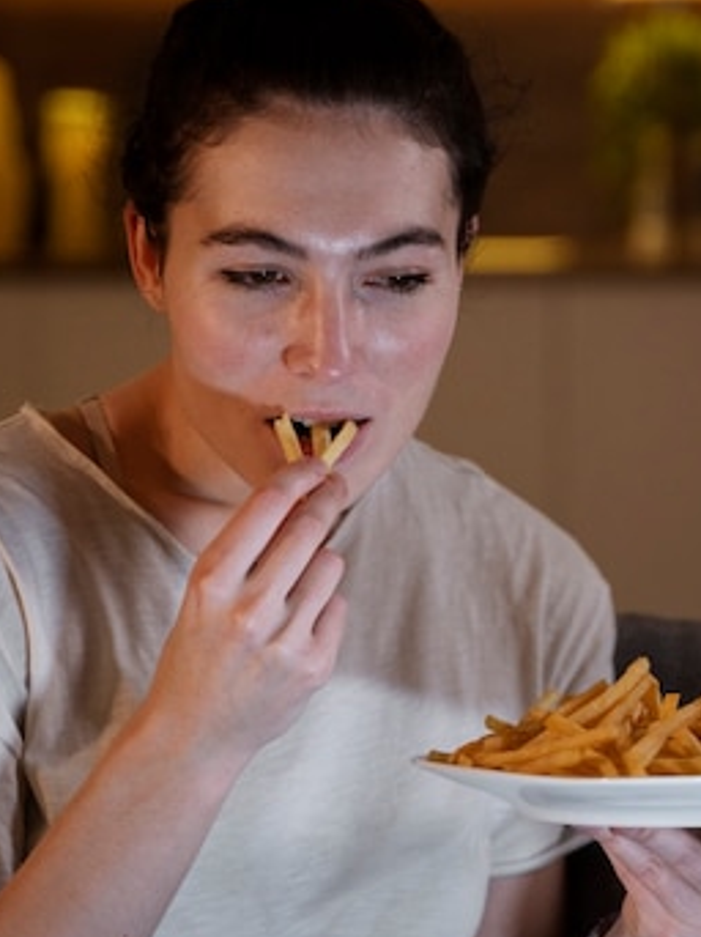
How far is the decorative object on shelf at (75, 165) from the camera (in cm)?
540.6
